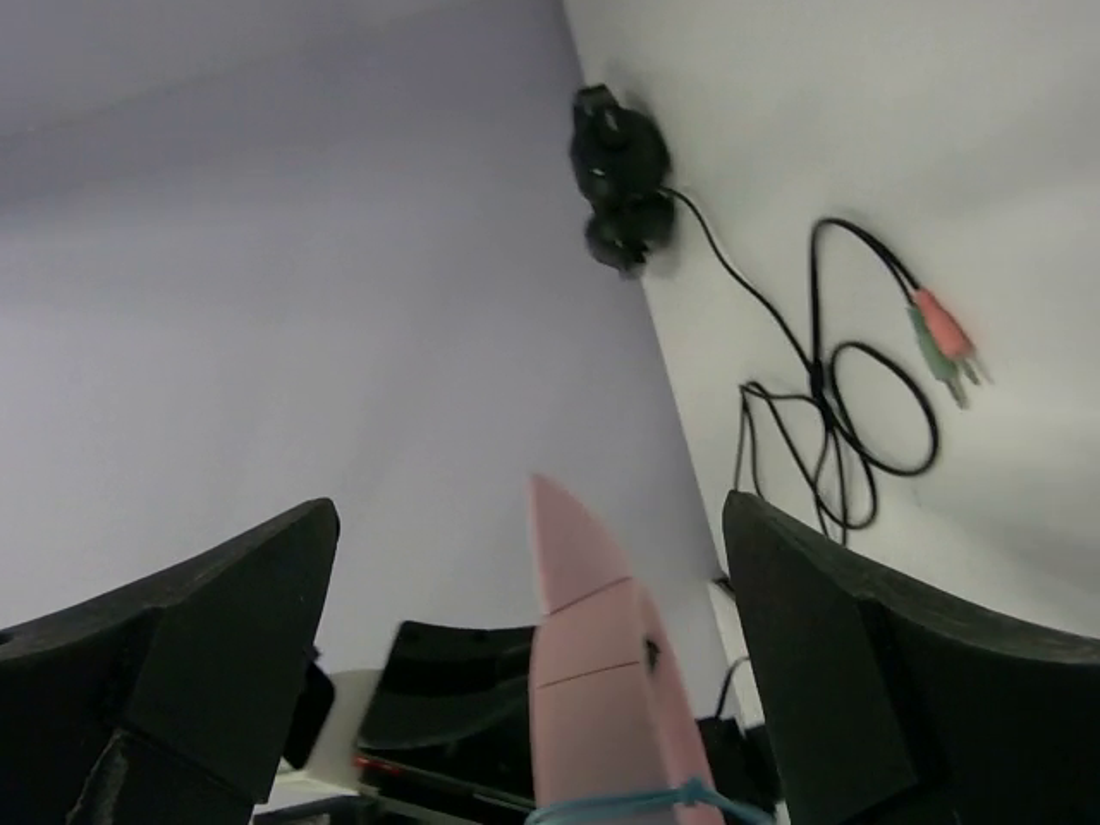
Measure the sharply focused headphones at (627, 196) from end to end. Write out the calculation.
Real size ≈ 14.6 cm
Opposite edges: (606, 87), (641, 266)
Apparent size = √((641 − 606)² + (266 − 87)²) = 182 px
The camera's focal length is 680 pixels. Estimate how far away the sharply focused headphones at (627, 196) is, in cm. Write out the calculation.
Distance = focal length × real size ÷ apparent size = 680 × 14.6 ÷ 182 = 54.5 cm
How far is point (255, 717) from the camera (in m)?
0.107
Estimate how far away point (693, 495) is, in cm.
83.8
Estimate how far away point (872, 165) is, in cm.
28.3
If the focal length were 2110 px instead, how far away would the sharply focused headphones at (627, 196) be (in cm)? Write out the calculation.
Distance = focal length × real size ÷ apparent size = 2110 × 14.6 ÷ 182 = 169.3 cm
